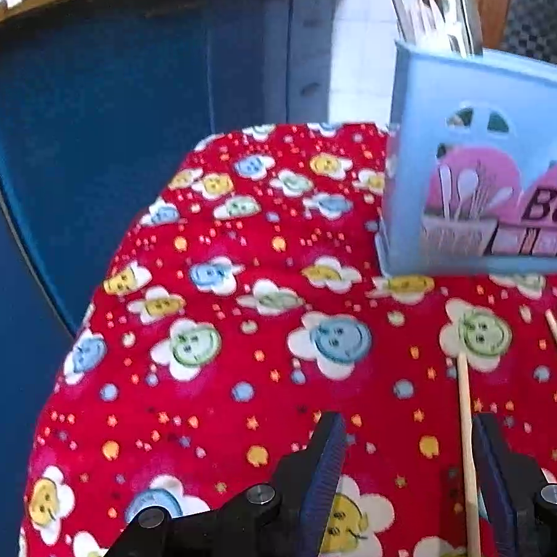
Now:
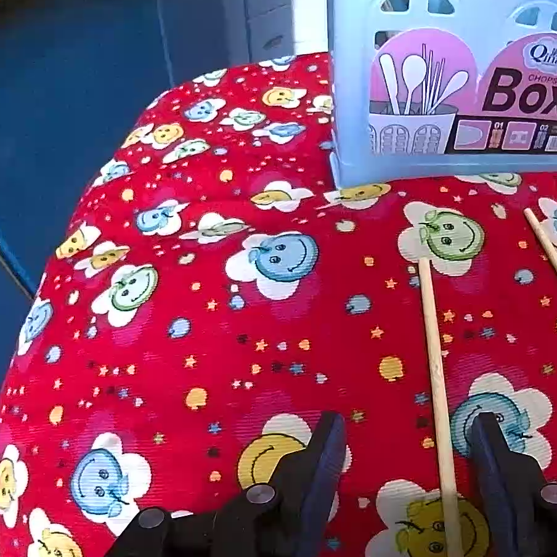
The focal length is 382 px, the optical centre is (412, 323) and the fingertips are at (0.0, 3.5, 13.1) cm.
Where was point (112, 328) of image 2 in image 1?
[174, 380]
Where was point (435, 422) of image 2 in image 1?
[465, 493]
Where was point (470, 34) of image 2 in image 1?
[519, 153]
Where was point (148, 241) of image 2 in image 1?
[205, 298]
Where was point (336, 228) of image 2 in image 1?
[388, 320]
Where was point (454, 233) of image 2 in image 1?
[487, 333]
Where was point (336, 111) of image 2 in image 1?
[390, 204]
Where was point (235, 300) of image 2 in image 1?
[296, 375]
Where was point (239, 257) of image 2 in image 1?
[300, 334]
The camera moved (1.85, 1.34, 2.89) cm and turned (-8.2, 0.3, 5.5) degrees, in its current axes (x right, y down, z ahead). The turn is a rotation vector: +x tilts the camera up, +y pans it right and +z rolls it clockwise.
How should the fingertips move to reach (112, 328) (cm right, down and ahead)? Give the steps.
Same point in image 1: (174, 380)
Lens distortion: too large to triangulate
Depth ~ 12.8 cm
Right of the camera ~ -13.0 cm
Down from the camera ~ 0.2 cm
Offset = (right, down, depth) - fingertips = (-13.0, 0.2, 12.8) - (0.0, 3.5, 13.1) = (-13.0, -3.3, -0.3) cm
Would closing now pinch that exact spot? no
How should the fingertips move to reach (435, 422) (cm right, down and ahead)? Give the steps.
Same point in image 1: (465, 493)
Lens distortion: too large to triangulate
Depth ~ 12.5 cm
Right of the camera = (x - centre x) * depth / focal length = (435 - 412) * 12.5 / 382 = 0.8 cm
Down from the camera = (y - centre y) * depth / focal length = (422 - 323) * 12.5 / 382 = 3.2 cm
Offset = (right, down, depth) - fingertips = (0.8, 3.2, 12.5) - (0.0, 3.5, 13.1) = (0.8, -0.3, -0.6) cm
Would closing now pinch that exact spot? yes
